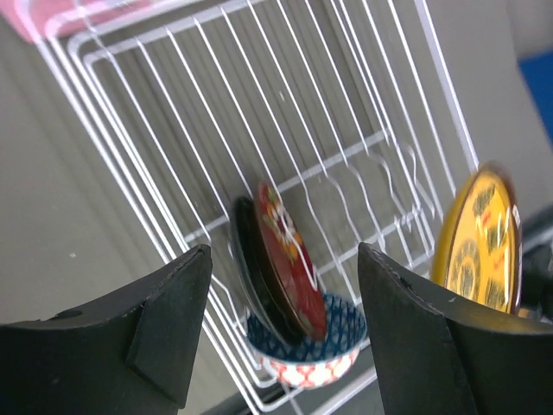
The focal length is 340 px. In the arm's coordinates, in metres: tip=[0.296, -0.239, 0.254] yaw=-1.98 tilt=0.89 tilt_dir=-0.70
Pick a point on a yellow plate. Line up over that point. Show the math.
Yellow plate: at (479, 251)
Going straight down, the gripper lands at: (232, 227)
Gap right in the picture ~ 0.157 m
Gap up in the picture ~ -0.015 m
Picture right, in the arm's axes = (cos(yaw), sin(yaw)) = (cos(-1.98), sin(-1.98)) = (-0.398, -0.917)
Picture up, in the arm's axes = (-sin(yaw), cos(yaw)) = (0.917, -0.398)
Move = gap right * picture right + gap up * picture up = 0.157 * (-0.398, -0.917) + (-0.015) * (0.917, -0.398) = (-0.076, -0.138) m
Goal = tip + move = (0.296, -0.239) + (-0.076, -0.138) = (0.220, -0.377) m
Length of the move = sqrt((-0.076)**2 + (-0.138)**2) = 0.158 m
Lined up already (within 0.02 m)? 0.158 >= 0.02, so no
